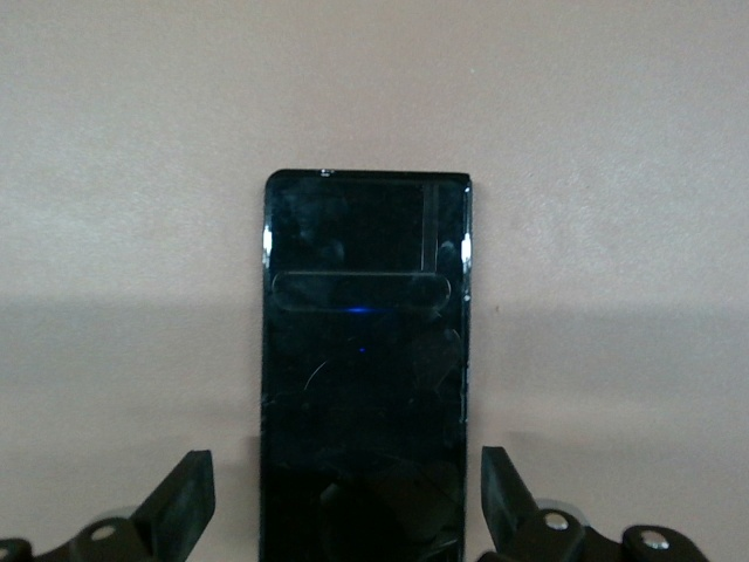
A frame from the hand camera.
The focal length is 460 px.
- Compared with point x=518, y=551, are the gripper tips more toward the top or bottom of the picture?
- The gripper tips are closer to the top edge than point x=518, y=551.
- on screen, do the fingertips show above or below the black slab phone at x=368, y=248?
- The fingertips appear below the black slab phone at x=368, y=248 in the shot.
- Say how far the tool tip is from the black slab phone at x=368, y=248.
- Close to 0.076 m.
